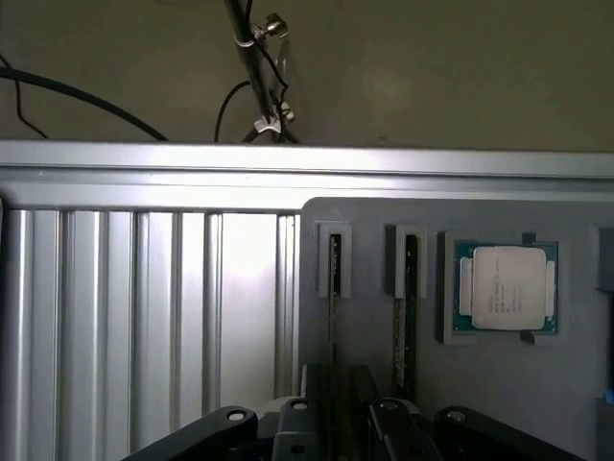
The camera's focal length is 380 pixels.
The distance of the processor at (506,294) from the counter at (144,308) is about 18.9cm.
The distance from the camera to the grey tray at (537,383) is 20.1cm.
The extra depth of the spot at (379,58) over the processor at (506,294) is 88.1cm.
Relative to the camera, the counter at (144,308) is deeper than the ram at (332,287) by 3.1cm.
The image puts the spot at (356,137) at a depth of 106.1cm.
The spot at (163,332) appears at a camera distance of 20.4cm.
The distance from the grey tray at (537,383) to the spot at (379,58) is 104.9cm.
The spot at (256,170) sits 20.8cm from the camera.
